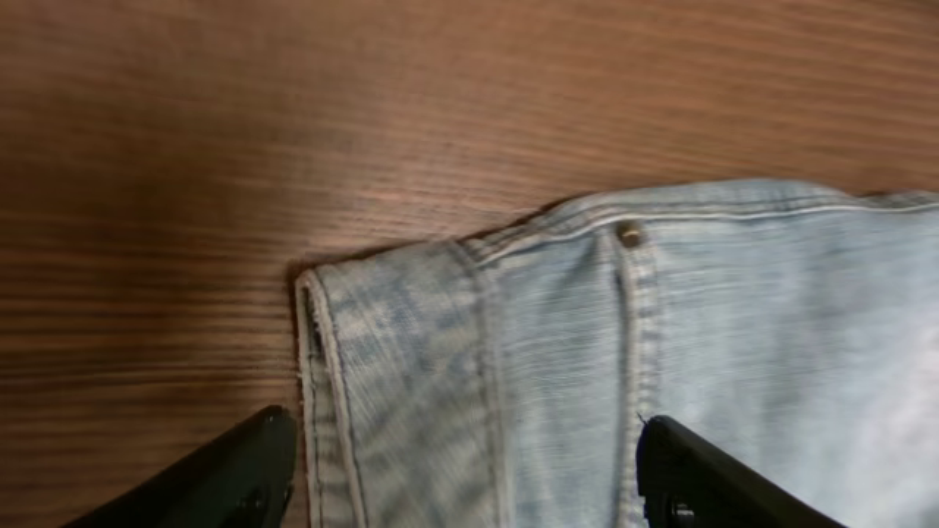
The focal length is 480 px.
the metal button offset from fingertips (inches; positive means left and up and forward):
[-2, 1, 3]
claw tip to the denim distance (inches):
2
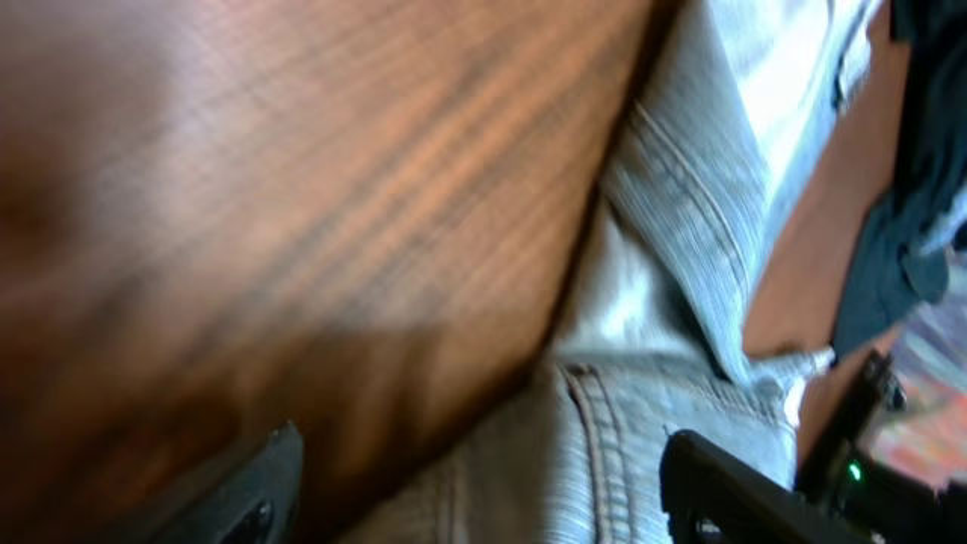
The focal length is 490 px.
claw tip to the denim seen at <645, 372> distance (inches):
4
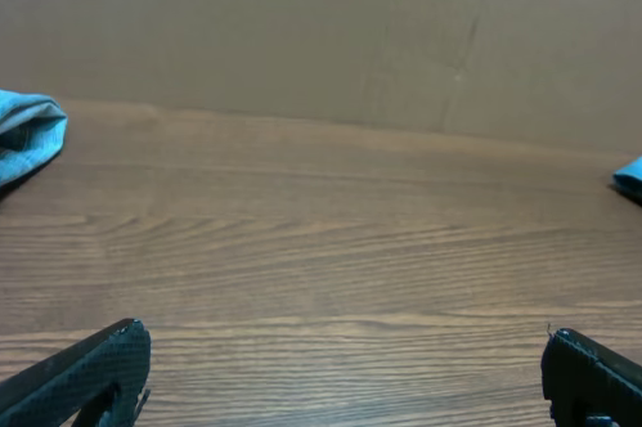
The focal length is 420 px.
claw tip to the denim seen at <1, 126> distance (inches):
15
